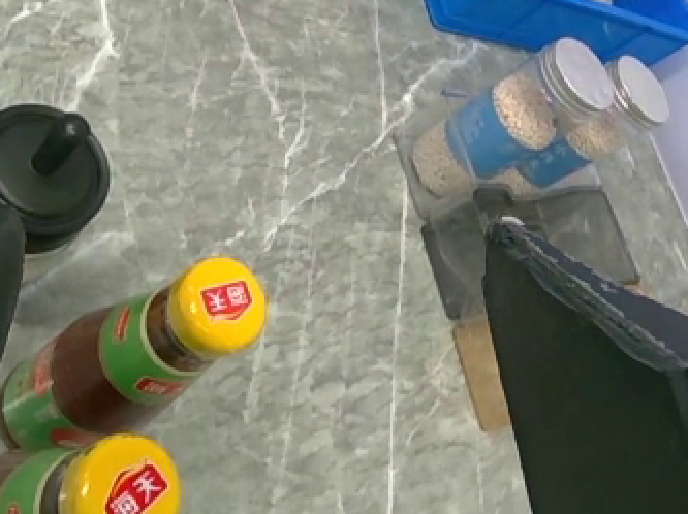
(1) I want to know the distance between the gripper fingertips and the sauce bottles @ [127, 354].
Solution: 0.162 meters
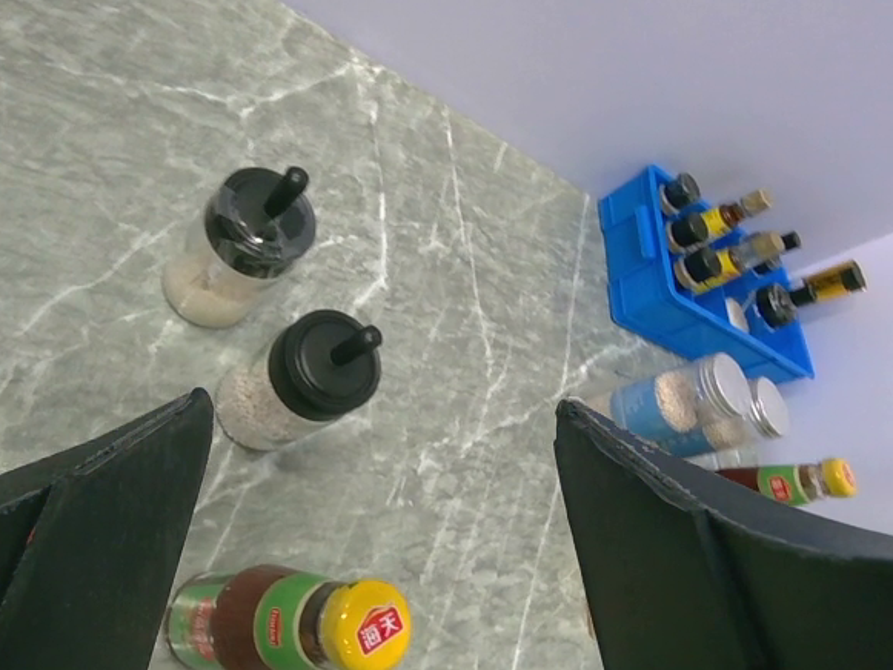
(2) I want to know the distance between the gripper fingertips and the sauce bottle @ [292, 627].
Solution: 0.131 meters
